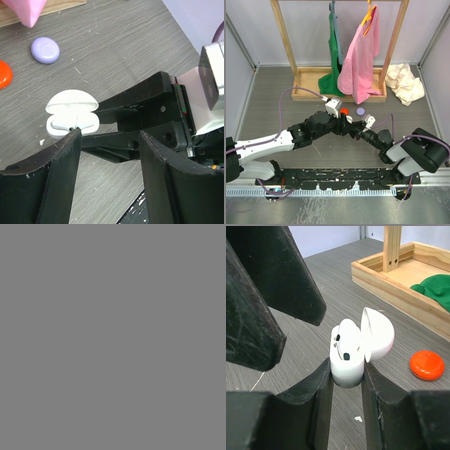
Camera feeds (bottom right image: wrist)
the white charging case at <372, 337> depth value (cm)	10.4
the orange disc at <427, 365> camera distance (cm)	25.7
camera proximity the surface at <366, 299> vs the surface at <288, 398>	surface at <288, 398>
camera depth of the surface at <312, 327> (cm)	38.3
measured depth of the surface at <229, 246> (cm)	5.5
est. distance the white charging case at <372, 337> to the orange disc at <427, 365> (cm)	19.3
